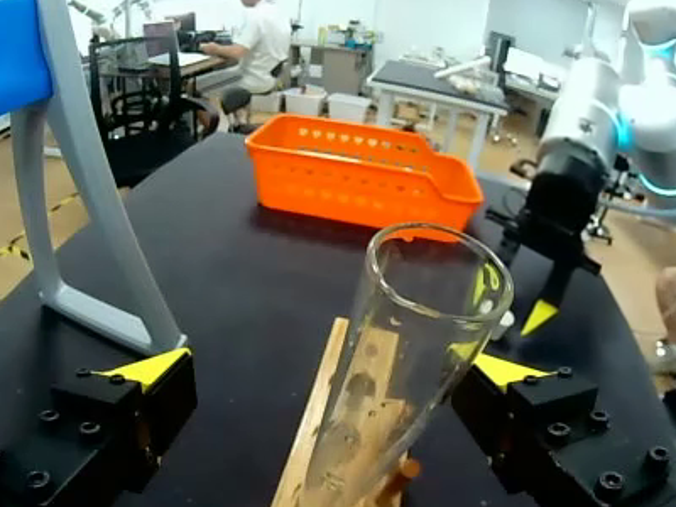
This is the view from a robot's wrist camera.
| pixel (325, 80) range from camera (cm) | 345.9 |
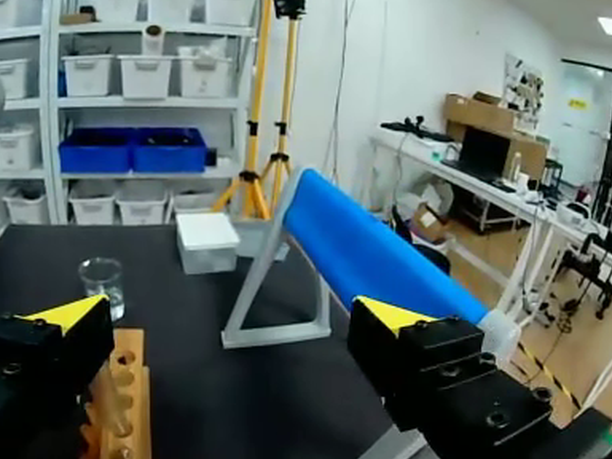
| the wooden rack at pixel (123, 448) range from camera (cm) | 20.8 |
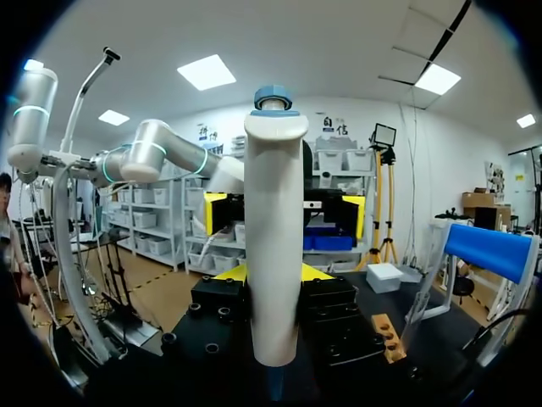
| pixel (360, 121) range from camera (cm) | 223.8 |
